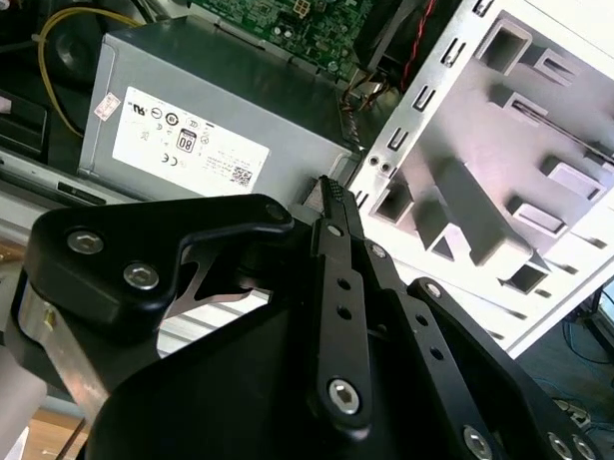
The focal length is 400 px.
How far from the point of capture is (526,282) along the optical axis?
0.406 m

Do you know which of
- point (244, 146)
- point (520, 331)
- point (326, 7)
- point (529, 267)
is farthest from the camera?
point (520, 331)

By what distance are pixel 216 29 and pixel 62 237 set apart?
11.20 inches

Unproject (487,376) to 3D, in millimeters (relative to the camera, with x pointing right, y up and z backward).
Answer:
(44, -36, -97)

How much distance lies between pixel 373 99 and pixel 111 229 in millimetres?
205

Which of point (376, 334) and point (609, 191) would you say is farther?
point (609, 191)

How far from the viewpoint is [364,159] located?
20.0 centimetres

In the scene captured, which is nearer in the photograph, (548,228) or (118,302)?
(118,302)

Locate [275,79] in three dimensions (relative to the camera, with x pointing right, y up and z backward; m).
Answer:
(-0.021, 0.100, -0.261)

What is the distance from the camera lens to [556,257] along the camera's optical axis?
0.434 metres

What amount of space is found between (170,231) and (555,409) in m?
0.096

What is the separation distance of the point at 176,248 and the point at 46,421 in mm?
970

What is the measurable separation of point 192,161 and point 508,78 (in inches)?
10.78

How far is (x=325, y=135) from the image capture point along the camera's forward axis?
0.693 ft

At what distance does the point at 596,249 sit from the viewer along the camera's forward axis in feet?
1.403

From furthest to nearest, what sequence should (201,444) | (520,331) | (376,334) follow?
(520,331) → (376,334) → (201,444)

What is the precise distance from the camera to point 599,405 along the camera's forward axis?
1859 millimetres

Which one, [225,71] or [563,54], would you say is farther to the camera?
[563,54]

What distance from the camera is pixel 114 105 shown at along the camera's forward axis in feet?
0.655

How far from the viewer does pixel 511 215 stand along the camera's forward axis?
0.398 metres

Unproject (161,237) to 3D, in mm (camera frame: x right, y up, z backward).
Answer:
(-32, -2, -87)

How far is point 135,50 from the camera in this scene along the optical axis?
7.31 inches

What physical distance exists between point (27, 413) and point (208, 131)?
37.7cm
